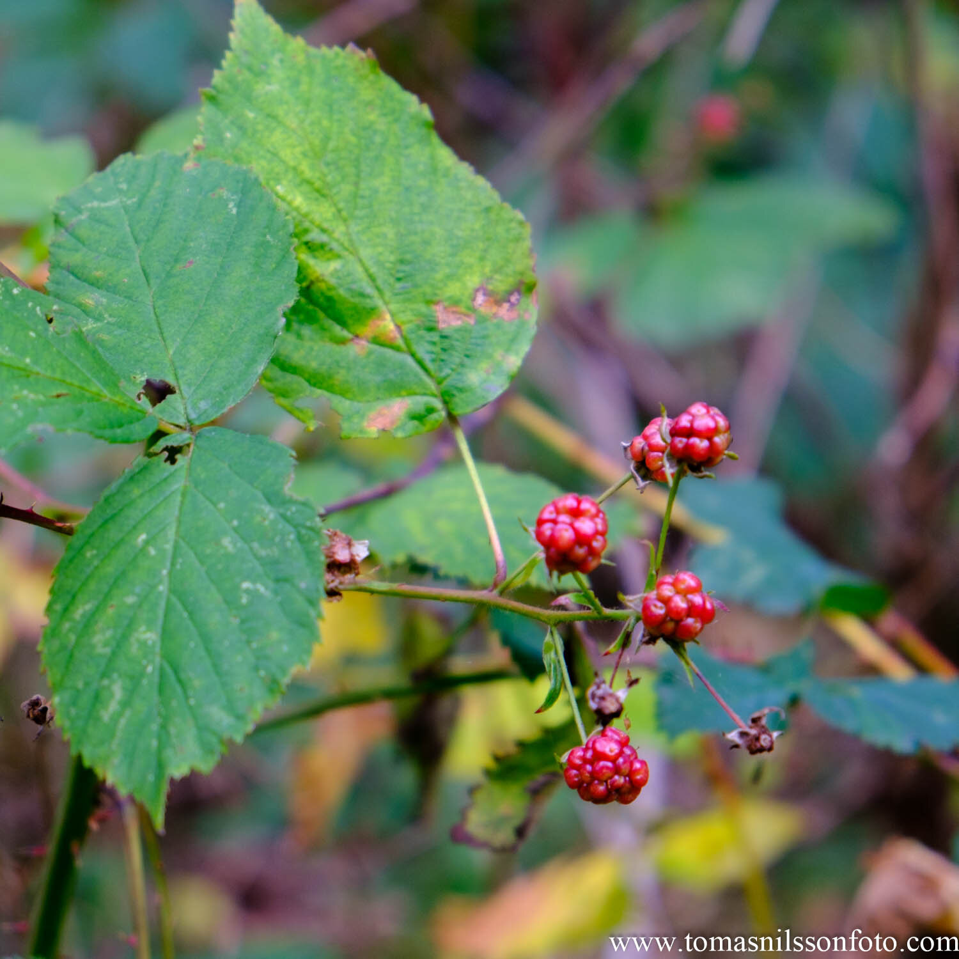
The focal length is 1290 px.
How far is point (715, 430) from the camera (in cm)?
20.0
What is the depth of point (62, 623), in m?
0.190
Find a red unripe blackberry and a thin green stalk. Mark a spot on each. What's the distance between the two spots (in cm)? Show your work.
Red unripe blackberry: at (606, 768), depth: about 19.9 cm
Thin green stalk: at (483, 600), depth: about 19.9 cm
Gap across the image: about 3.2 cm
Depth gap = 19.9 - 19.9 = 0.0 cm
Straight-line distance = sqrt(gap across the image^2 + depth gap^2) = sqrt(3.2^2 + 0.0^2) = 3.2 cm
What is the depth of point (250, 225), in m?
0.208
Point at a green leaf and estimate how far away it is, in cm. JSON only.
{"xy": [182, 612], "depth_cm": 18.9}
